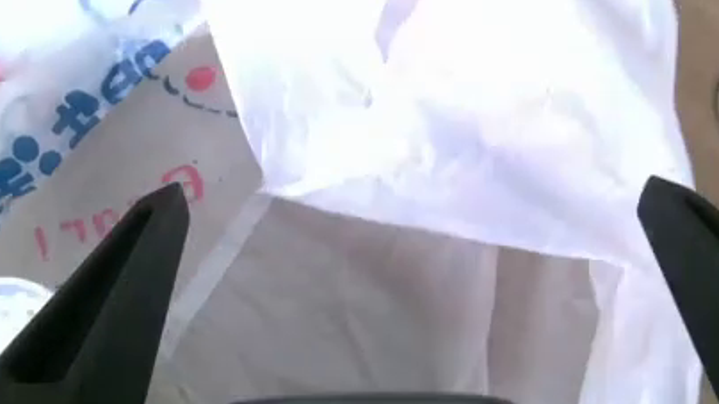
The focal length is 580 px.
Of point [467, 6] and point [374, 383], which lies nearer to the camera?
Answer: point [467, 6]
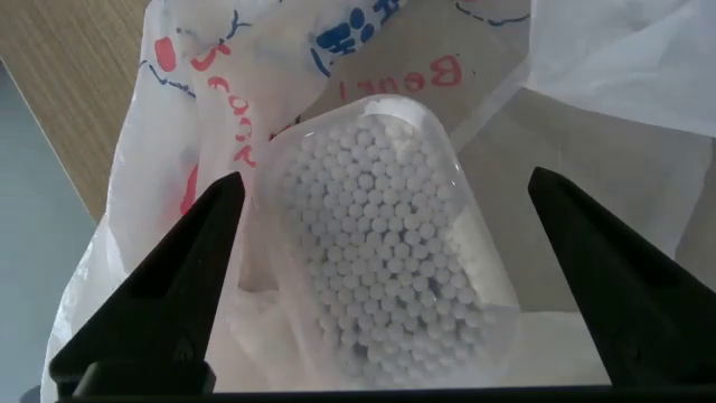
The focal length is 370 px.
Of point [665, 105] and point [644, 175], which lies nearer to the camera?
Answer: point [665, 105]
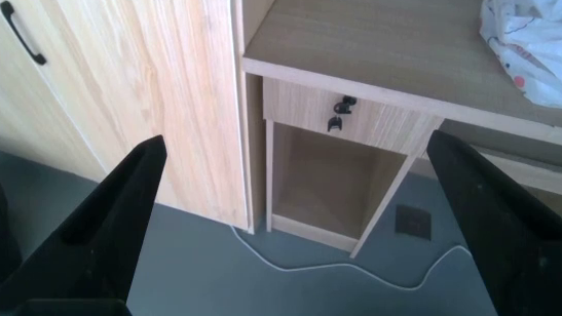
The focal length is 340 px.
Of point [388, 207] and point [75, 75], which lies nearer to the camera?
Answer: point [75, 75]
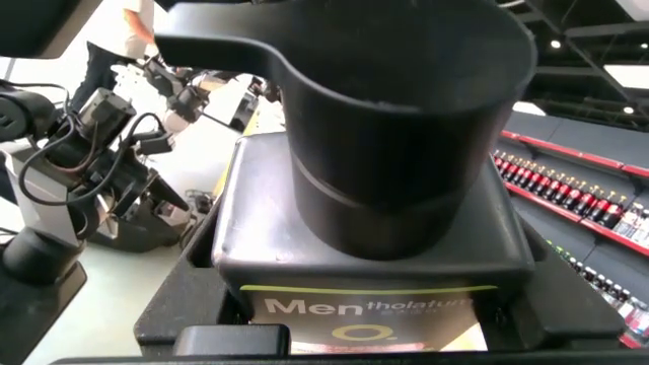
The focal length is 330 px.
Of point [86, 332] and point [97, 154], which lies nearer to the camera?
Answer: point [97, 154]
